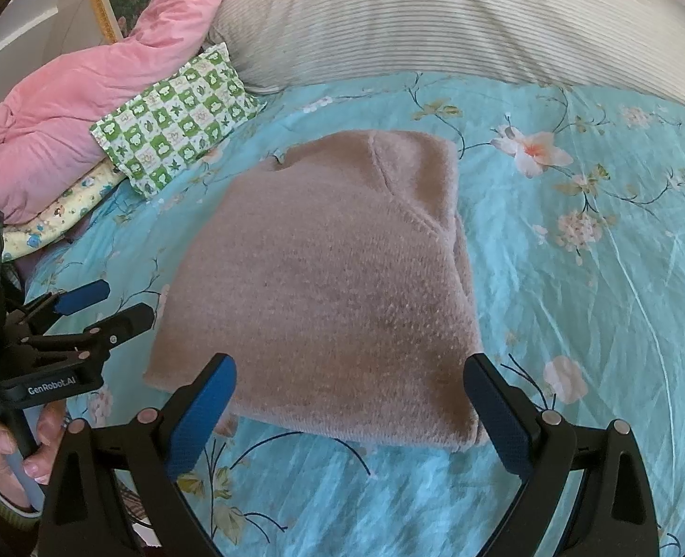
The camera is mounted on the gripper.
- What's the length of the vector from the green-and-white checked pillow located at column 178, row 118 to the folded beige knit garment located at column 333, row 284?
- ~20.3 in
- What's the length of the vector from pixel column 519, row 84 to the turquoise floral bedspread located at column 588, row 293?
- ~16.2 in
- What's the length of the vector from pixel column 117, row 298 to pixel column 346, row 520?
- ~13.9 in
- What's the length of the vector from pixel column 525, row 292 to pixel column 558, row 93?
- ~15.6 in
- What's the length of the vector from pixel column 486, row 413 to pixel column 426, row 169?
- ~7.2 in
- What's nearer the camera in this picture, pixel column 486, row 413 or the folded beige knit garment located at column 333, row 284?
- Pixel column 486, row 413.
